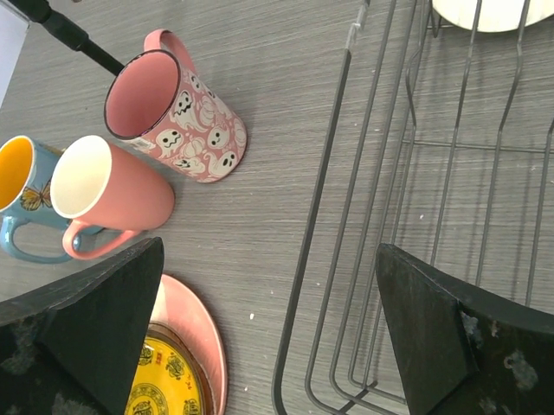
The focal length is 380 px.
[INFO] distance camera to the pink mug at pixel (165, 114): 0.297 m.
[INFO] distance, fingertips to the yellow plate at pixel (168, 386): 0.257 m.
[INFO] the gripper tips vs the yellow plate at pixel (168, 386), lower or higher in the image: Higher.
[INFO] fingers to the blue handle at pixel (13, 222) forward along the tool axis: 0.147 m.
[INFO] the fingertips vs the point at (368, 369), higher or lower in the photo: Higher.
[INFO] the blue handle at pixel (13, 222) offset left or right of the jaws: Left by 0.264 m.
